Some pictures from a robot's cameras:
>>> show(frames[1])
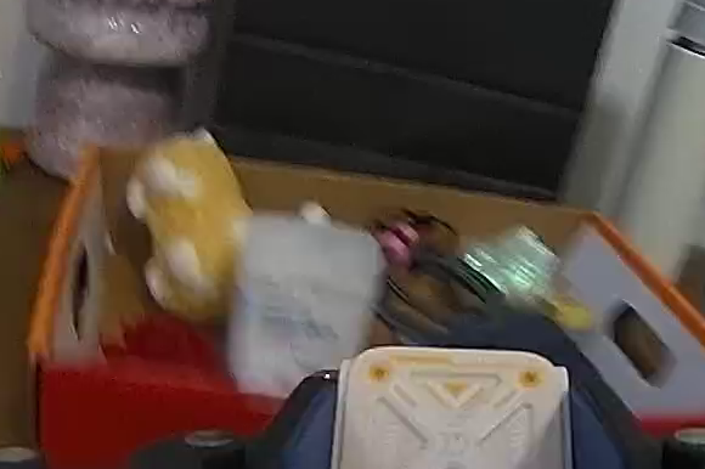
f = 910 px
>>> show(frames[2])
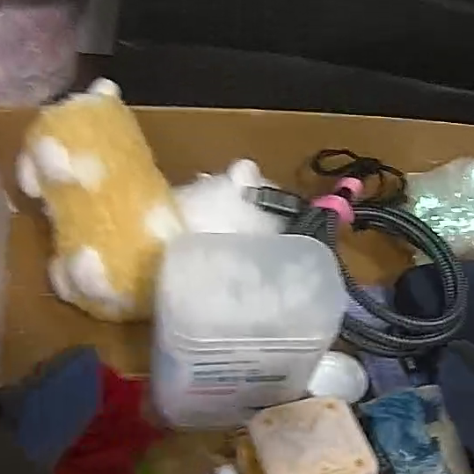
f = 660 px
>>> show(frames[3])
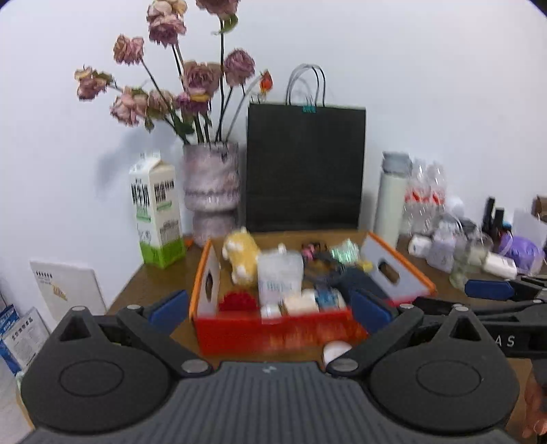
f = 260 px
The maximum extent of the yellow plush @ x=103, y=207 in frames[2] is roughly 0.101 m.
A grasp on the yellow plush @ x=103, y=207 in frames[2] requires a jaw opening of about 0.056 m.
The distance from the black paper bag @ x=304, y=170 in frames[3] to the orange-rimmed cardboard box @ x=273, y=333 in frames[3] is 0.349 m.
